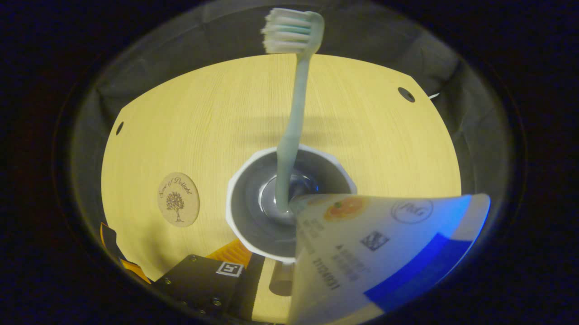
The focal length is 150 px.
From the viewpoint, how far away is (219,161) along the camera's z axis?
0.608 ft

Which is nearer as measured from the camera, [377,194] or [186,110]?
[377,194]

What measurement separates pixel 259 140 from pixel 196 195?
0.417ft

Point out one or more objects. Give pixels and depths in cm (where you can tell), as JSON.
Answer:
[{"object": "white cup", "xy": [335, 167]}, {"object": "pale green toothbrush", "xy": [291, 122]}, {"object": "handle", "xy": [281, 285]}, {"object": "coaster", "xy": [177, 199], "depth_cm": 16.4}]

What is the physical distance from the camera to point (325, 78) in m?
0.229

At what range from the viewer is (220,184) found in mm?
178

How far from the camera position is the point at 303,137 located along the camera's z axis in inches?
7.69

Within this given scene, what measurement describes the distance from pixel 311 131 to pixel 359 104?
117mm

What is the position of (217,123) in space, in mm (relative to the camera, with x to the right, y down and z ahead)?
(-115, -78, 201)

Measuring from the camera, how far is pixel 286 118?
0.669ft

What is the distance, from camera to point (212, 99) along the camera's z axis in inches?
8.43

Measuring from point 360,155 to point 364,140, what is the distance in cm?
2.9

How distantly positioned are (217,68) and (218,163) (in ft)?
0.949

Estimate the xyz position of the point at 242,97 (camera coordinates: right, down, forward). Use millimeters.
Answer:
(-83, -136, 215)

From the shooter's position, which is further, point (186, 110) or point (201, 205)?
point (186, 110)

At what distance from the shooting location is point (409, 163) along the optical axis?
0.623 feet

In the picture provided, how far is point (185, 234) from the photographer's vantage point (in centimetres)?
15.5
